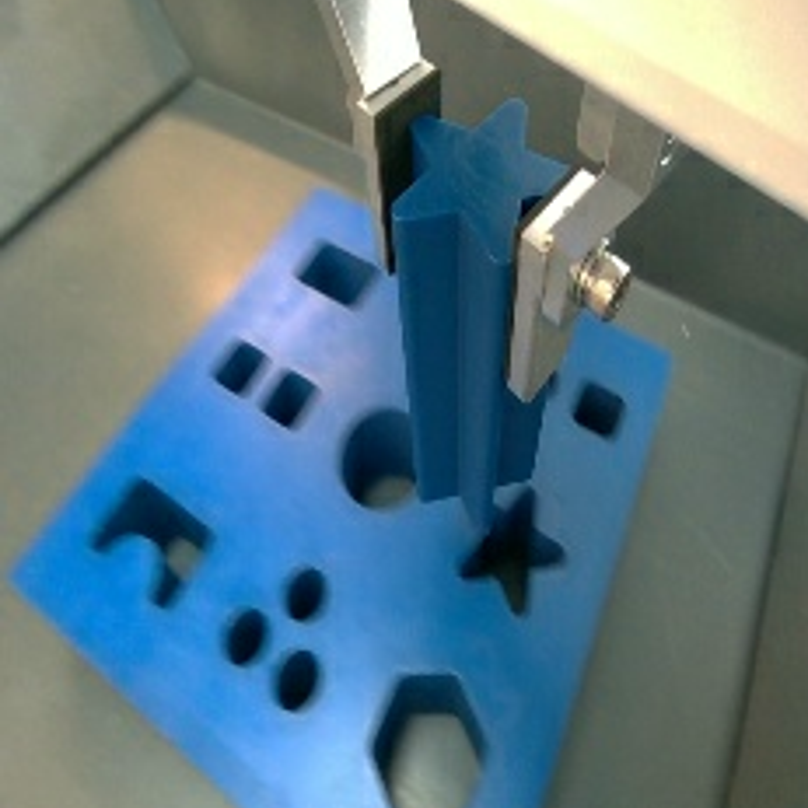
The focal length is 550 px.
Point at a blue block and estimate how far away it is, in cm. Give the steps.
Location: (246, 564)
Edge pixels: (124, 434), (584, 655)
Size in the image = sqrt((584 - 124)^2 + (655 - 434)^2) = 510 px
True size: about 22.3 cm
Distance = focal length * true size / size in the image = 550 * 22.3 / 510 = 24.0 cm
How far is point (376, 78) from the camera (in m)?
0.124
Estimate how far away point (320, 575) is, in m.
0.231
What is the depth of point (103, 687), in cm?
25.8
